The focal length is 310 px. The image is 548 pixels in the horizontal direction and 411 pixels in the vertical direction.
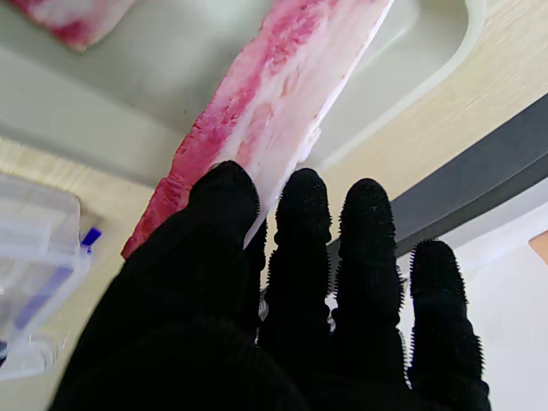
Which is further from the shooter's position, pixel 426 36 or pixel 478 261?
pixel 478 261

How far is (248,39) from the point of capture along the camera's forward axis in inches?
7.71

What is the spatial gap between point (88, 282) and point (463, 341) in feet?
1.307

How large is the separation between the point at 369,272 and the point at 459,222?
0.338m

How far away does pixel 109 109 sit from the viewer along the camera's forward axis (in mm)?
202

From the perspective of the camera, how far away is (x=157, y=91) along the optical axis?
0.677ft

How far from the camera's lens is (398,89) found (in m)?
0.235

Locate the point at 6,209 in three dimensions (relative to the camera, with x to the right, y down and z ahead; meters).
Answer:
(-0.217, 0.003, 0.244)

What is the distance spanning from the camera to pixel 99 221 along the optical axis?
0.974 ft

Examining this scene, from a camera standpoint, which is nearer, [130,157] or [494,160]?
[130,157]

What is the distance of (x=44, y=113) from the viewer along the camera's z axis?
173 mm

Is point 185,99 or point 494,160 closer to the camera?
point 185,99

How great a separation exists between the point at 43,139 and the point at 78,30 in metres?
0.062

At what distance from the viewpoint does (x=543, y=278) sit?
33.7 centimetres

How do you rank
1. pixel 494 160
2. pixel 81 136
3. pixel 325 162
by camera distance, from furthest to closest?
pixel 494 160
pixel 325 162
pixel 81 136

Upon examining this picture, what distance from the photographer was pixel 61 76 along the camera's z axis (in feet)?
0.586

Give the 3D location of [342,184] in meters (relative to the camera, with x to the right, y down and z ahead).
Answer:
(0.082, -0.026, 0.379)

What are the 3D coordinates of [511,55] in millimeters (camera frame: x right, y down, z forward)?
(210, -133, 280)

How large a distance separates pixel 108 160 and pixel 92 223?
126mm

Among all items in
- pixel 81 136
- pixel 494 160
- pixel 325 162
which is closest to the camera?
pixel 81 136

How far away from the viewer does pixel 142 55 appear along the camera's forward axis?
185 mm

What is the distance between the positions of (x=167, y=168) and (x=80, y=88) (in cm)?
7.4

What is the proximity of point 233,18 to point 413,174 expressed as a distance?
11.92 inches
